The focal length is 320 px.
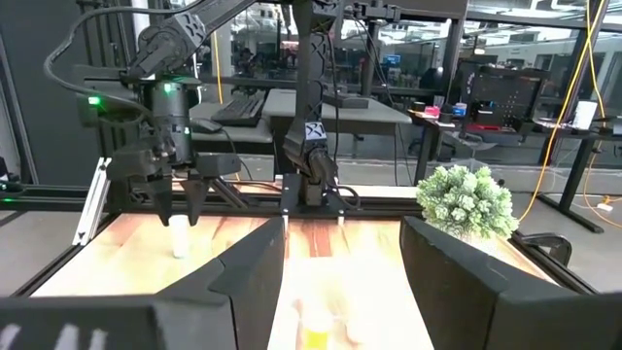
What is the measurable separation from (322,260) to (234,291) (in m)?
0.428

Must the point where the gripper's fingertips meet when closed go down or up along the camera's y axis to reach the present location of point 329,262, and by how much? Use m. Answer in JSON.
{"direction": "down", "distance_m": 0.112}

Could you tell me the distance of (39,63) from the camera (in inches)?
77.17

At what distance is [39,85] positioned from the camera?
2.004 m

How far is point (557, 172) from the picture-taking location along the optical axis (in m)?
3.265

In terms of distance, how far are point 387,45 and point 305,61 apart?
3.168 metres

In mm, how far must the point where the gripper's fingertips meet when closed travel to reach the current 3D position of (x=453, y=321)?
44

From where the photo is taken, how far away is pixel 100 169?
0.525m

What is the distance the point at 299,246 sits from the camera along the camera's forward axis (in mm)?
510

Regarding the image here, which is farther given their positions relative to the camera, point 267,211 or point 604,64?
point 604,64

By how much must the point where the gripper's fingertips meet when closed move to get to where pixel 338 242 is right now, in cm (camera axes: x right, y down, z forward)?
(2.6, 9.4, 42.2)

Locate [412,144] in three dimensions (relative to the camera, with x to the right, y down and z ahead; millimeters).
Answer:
(1072, -347, 3553)

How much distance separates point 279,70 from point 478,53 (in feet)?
7.297

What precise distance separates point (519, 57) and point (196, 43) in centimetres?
413.4

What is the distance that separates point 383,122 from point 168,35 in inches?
27.40

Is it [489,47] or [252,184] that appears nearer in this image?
[252,184]

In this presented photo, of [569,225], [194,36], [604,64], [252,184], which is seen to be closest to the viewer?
[194,36]

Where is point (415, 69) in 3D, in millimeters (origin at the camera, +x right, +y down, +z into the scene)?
(1073, -1154, 3442)

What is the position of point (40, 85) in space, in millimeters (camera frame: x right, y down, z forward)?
(-1772, -577, 2004)

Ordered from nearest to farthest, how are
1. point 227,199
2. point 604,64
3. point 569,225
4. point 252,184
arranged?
point 227,199, point 252,184, point 569,225, point 604,64

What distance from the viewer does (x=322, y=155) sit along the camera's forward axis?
558mm

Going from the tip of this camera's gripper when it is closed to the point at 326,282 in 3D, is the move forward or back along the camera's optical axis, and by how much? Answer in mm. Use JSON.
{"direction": "forward", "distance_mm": 317}

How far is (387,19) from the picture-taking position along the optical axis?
46.14 inches

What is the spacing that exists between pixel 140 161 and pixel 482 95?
2.158 m

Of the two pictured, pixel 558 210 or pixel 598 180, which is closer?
pixel 558 210

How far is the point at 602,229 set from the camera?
2536 mm

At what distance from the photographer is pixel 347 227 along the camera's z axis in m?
0.582
